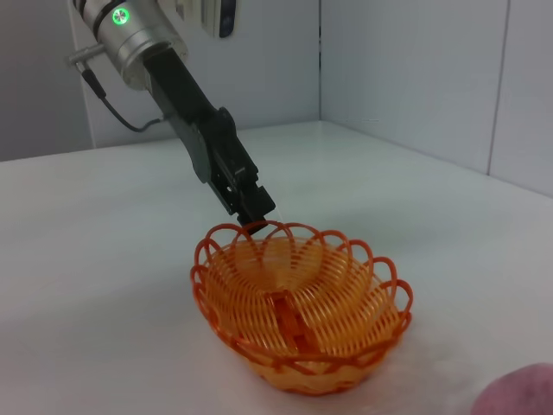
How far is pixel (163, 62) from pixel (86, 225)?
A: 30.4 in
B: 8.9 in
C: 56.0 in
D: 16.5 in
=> B
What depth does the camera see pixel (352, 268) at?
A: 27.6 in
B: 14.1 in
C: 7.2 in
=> B
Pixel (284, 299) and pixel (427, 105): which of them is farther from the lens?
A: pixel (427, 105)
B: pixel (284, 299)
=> A
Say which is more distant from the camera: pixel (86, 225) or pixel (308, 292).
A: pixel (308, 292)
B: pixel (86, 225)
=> B
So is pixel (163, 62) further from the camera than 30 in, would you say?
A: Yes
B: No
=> B
